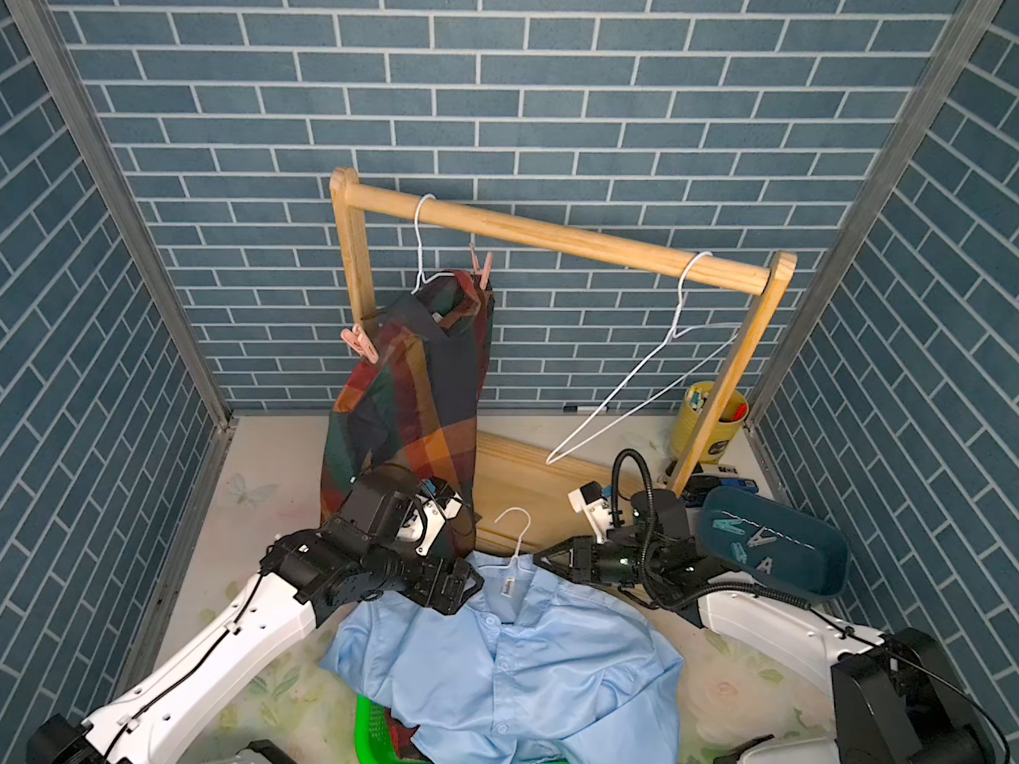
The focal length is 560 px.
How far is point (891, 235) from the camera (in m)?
0.873
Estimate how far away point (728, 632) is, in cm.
60.7
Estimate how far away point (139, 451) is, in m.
0.968
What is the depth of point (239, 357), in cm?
115.6
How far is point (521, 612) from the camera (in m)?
0.778
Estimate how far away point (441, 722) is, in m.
0.696
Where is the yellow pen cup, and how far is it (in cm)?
(699, 400), 108.3 cm
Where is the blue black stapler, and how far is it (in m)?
(693, 495), 1.067 m
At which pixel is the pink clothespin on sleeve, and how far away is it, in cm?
(357, 341), 66.4 cm
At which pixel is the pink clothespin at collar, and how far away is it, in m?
(484, 271), 0.880 m
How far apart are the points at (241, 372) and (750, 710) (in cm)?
112.6
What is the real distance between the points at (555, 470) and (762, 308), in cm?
56.0
